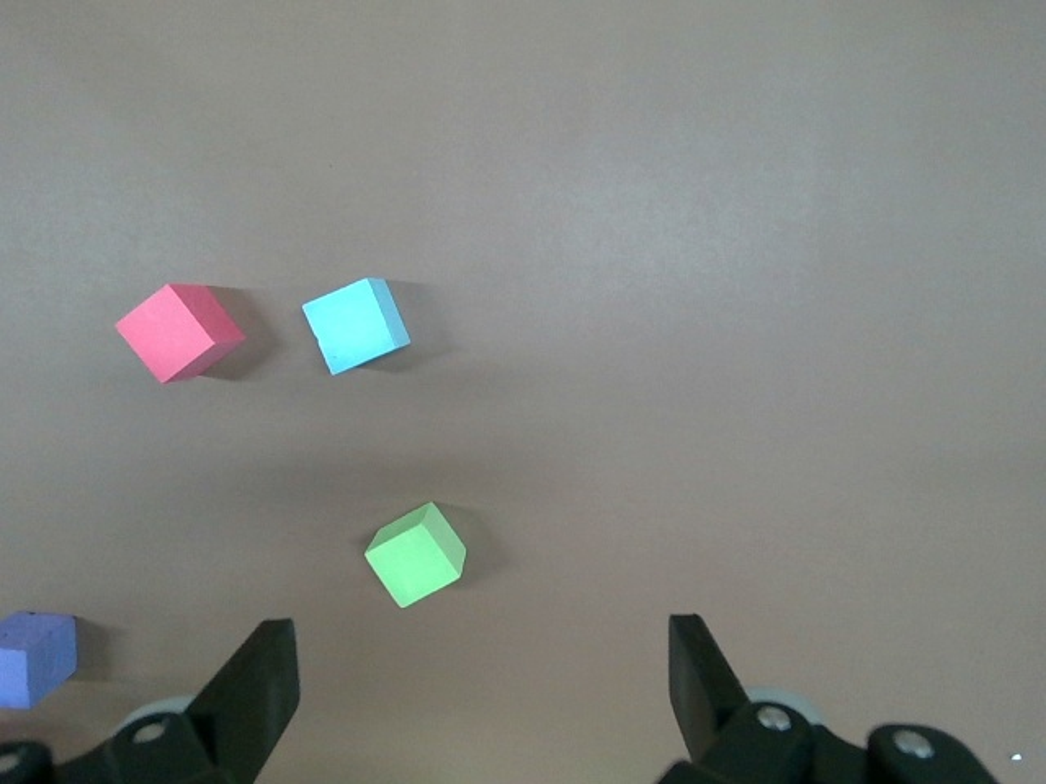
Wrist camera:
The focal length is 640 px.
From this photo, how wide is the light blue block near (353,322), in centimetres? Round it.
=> That'd be about 7 cm.
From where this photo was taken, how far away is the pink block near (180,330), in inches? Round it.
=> Roughly 20 in.
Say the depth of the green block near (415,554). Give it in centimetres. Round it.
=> I'd estimate 53 cm.
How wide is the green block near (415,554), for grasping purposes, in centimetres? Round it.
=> It measures about 8 cm.
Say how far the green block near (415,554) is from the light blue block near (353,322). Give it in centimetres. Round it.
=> Around 20 cm.
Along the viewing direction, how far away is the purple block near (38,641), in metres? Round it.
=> Close to 0.57 m.
